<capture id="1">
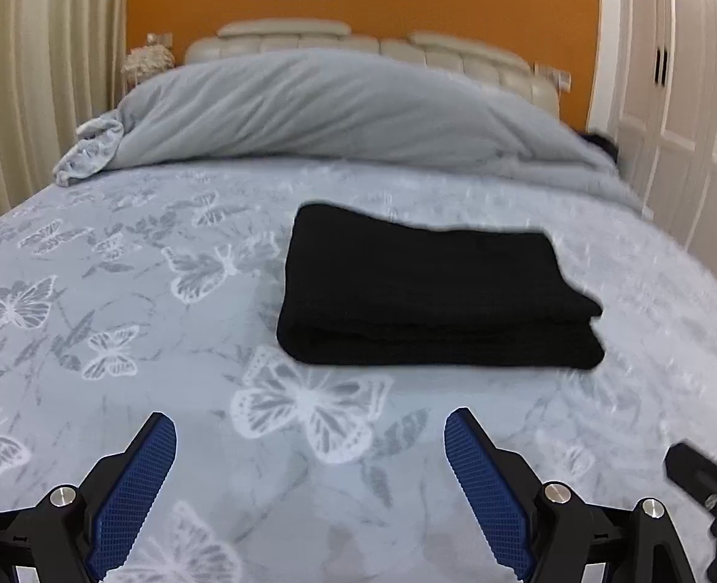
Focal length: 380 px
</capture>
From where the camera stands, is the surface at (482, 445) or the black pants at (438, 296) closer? Looks like the surface at (482, 445).
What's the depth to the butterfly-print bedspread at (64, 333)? Roughly 27.4 centimeters from the viewpoint.
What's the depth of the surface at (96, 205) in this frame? It's 55.0 centimeters away.
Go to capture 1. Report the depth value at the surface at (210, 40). 147.3 centimeters.
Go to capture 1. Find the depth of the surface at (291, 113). 76.1 centimeters, roughly.
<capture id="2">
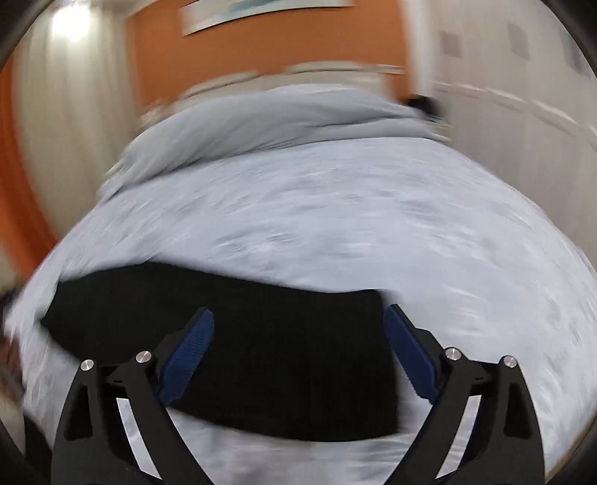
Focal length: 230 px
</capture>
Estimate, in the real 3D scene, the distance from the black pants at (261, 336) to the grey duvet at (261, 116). Around 83.8 centimeters, point to point.
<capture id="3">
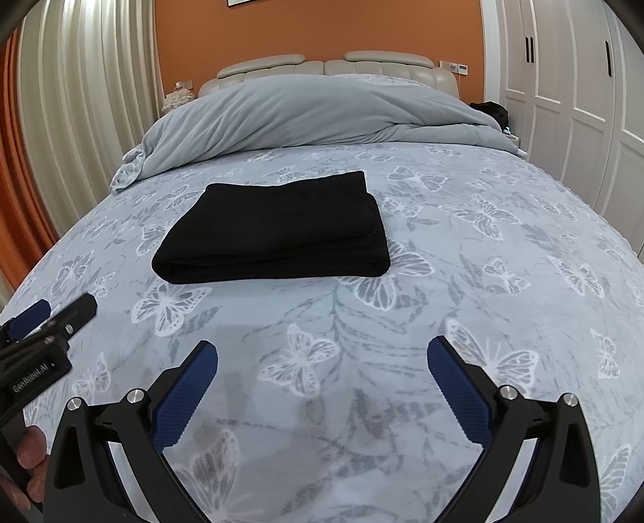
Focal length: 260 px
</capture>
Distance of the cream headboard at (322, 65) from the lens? 138.9 centimeters or so.
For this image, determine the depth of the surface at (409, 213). Depth: 41.6 centimeters.
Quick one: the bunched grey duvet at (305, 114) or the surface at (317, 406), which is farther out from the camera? It's the bunched grey duvet at (305, 114).
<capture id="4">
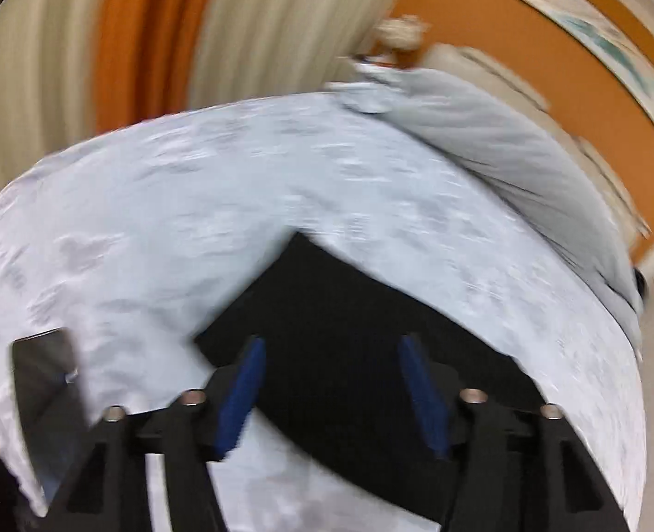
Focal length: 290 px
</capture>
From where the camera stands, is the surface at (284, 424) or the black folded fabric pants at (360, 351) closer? That's the surface at (284, 424).
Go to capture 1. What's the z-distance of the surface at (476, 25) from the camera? It's 158.2 centimeters away.
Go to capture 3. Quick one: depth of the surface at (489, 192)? Maybe 48.7 centimeters.
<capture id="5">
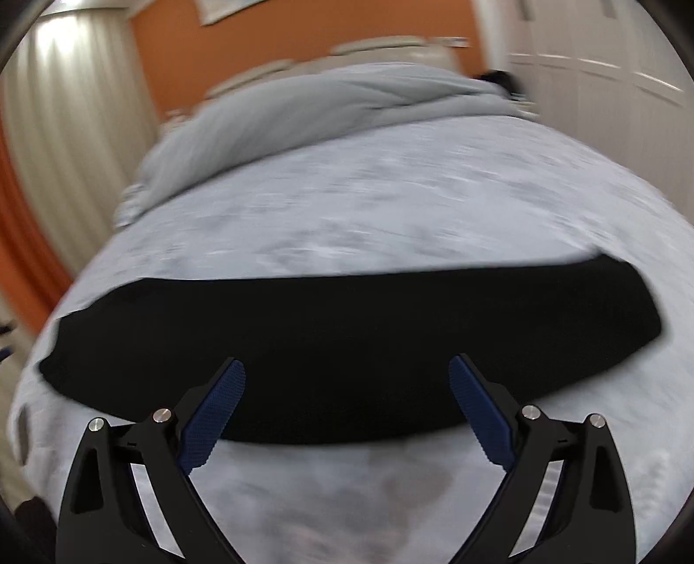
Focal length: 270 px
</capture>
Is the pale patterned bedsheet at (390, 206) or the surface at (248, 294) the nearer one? The surface at (248, 294), it seems.
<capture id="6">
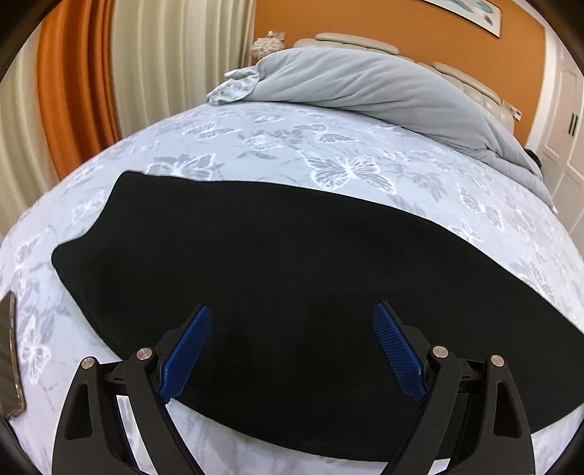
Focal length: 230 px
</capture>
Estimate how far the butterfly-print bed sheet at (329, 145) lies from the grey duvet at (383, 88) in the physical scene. About 43.3 centimeters.
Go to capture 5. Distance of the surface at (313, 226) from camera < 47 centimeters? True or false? True
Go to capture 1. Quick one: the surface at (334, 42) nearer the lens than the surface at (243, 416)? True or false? False
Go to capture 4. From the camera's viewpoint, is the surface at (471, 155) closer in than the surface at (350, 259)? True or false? False
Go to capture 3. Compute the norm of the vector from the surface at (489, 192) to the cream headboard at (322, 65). The distance is about 153.2 centimeters.
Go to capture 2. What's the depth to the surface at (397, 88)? Its depth is about 161.1 centimeters.
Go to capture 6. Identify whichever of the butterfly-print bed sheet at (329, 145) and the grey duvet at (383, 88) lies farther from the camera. The grey duvet is deeper.
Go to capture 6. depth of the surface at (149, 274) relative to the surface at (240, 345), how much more The surface at (149, 274) is 2.4 centimeters farther back.
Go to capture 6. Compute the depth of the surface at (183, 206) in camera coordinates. It's 20.5 centimeters away.
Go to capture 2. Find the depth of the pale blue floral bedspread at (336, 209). Somewhere near 44.6 centimeters.
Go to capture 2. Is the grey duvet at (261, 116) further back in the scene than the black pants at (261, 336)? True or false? True
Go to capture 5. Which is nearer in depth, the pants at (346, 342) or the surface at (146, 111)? Should be the pants at (346, 342).
